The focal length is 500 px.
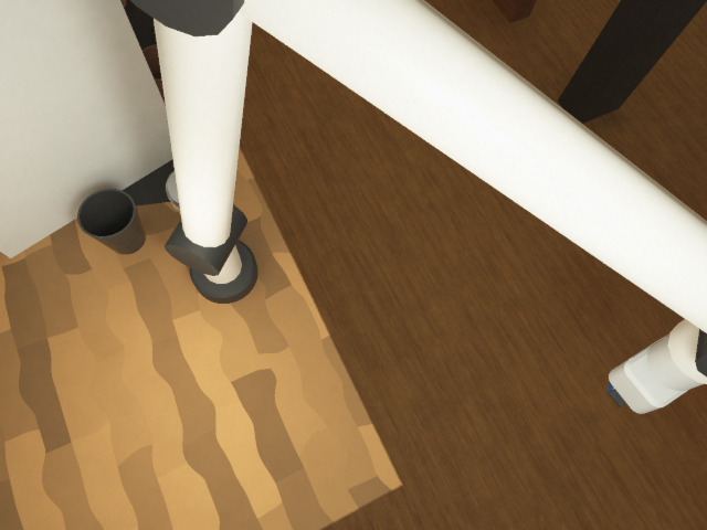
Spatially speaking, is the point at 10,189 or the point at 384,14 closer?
the point at 384,14

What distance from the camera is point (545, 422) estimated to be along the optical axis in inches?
60.98

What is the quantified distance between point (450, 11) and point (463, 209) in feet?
3.191

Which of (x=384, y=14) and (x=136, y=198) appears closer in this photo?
(x=384, y=14)

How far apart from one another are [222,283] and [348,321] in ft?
3.111

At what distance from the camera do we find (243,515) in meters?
0.637

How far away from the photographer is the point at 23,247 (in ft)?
2.458

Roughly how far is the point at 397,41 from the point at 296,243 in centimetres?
150.9

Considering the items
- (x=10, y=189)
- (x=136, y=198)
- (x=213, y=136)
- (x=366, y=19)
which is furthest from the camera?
(x=136, y=198)

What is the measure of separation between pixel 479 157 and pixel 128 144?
2.055 feet

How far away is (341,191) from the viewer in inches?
71.51

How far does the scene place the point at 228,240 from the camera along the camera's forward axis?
0.612 m

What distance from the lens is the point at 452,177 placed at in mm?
1867

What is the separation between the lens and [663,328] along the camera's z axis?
1.688 meters

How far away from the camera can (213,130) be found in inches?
14.11

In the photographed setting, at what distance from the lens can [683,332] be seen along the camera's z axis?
1.303 feet

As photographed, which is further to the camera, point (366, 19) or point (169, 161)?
point (169, 161)

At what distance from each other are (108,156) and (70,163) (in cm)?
5.4

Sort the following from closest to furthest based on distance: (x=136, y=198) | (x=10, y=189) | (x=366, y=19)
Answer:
(x=366, y=19), (x=10, y=189), (x=136, y=198)

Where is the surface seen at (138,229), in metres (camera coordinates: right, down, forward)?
(-0.309, -0.052, 0.725)

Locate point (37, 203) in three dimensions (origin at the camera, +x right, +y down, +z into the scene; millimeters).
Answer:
(-441, -86, 704)

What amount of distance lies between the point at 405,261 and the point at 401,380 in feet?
1.329

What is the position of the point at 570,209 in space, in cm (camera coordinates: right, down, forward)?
(12.0, -3.1, 27.9)
